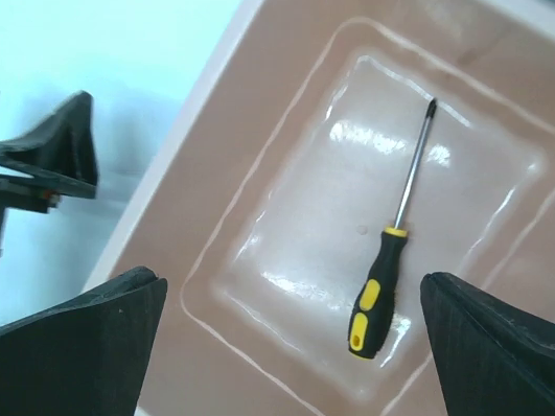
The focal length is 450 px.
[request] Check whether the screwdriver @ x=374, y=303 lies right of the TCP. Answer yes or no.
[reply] Yes
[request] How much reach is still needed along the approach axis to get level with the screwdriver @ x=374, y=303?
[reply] About 8.2 cm
